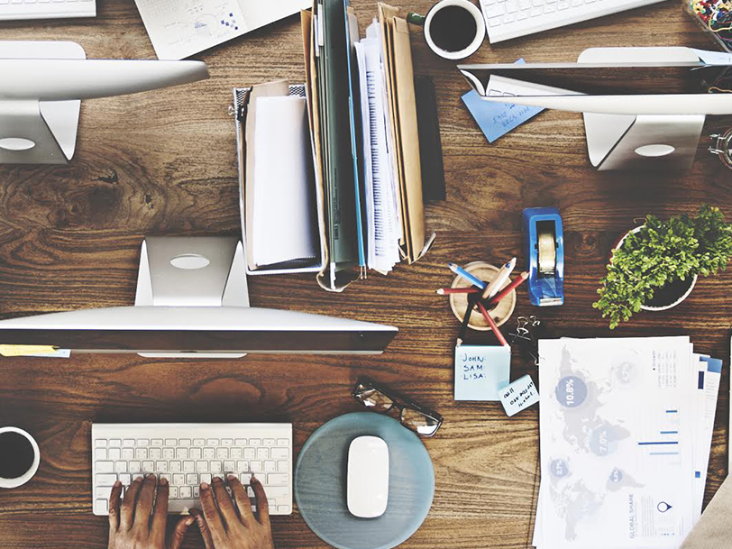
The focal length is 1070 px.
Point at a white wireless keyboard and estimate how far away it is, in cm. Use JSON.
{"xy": [193, 460], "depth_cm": 141.0}
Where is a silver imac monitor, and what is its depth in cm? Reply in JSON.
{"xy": [665, 96], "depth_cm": 111.6}
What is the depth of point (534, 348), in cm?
141.9
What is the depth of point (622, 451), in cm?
142.5
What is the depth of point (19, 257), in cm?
140.1
